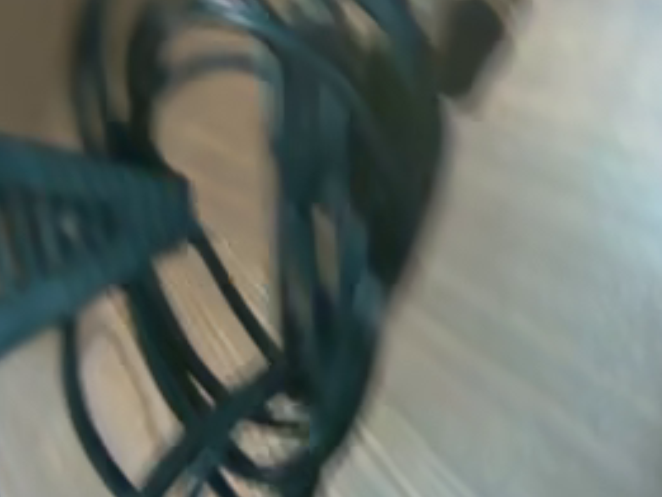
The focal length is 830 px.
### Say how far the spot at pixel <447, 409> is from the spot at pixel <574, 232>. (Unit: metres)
0.081 m

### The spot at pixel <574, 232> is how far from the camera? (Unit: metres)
0.274 m

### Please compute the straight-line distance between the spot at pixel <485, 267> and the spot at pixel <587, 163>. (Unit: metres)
0.054 m

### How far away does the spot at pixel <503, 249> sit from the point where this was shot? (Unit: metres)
0.298 m

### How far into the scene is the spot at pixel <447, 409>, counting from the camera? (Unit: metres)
0.301 m

